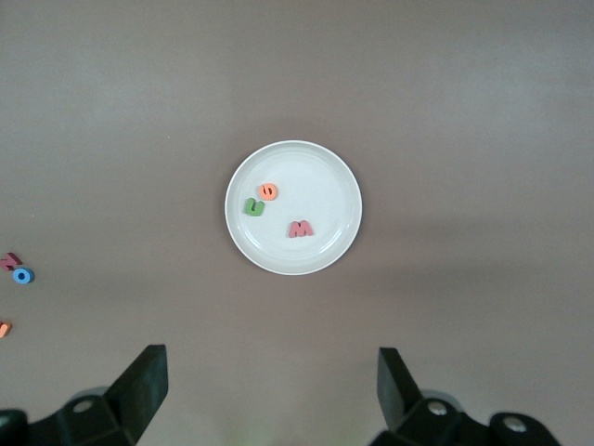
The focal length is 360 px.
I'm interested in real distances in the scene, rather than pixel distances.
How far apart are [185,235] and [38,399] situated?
0.392m

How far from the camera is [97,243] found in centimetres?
54.8

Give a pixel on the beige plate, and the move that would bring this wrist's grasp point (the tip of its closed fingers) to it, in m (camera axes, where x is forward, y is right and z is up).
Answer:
[329, 176], offset (0.363, 0.056, 0.130)

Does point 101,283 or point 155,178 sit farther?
point 101,283

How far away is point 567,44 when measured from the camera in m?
0.504

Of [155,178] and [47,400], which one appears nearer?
[155,178]

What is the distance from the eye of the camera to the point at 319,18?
488 millimetres

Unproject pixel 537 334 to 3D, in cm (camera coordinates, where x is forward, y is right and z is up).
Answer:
(60.0, 40.3, -18.6)

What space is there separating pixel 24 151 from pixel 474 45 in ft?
2.171

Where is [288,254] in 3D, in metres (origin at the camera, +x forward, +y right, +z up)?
(0.552, -0.017, -0.045)

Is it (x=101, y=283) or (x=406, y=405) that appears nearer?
(x=406, y=405)

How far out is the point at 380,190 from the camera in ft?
1.775

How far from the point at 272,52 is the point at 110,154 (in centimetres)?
27.4

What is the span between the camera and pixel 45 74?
493mm

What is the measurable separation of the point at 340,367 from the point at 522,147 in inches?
17.76

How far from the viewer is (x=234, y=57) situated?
49.6cm

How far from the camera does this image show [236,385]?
1.997 ft

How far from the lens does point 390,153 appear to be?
530mm
